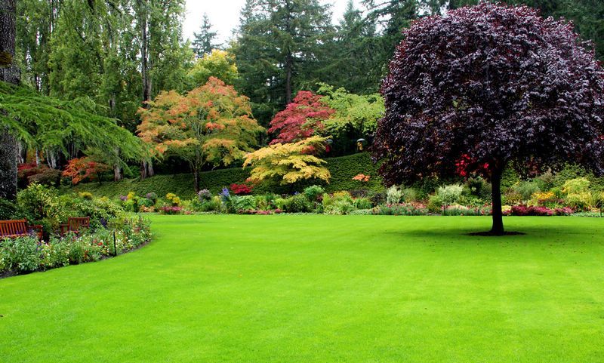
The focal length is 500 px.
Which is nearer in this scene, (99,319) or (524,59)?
(99,319)

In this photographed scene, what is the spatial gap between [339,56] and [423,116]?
28094 millimetres

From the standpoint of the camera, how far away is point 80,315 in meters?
5.56

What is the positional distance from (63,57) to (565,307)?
125ft

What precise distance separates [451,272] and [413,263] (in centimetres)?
90

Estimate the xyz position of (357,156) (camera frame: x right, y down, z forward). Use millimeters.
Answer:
(3211, -1442, 28719)

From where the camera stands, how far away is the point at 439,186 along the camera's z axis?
22.5m

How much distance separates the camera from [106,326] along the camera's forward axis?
511cm

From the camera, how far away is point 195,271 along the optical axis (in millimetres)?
8227

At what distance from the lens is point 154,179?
3594 cm

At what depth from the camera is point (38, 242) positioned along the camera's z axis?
376 inches

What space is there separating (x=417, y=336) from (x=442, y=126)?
25.1 ft

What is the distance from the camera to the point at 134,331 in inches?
193

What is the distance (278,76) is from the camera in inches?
1501

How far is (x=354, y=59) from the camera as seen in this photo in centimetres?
3625

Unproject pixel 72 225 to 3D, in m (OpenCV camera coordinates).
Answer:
(-5.65, 1.08, 12.23)

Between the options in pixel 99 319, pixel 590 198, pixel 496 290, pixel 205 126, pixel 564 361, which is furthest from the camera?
pixel 205 126

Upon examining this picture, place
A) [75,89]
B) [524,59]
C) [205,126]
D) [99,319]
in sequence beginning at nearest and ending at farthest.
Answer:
1. [99,319]
2. [524,59]
3. [205,126]
4. [75,89]

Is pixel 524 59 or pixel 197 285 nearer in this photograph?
pixel 197 285

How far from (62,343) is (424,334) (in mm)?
3376

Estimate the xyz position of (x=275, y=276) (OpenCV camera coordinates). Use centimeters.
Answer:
(-41, 146, 762)

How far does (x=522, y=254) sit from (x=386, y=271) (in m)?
3.13

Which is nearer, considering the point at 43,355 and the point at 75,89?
the point at 43,355
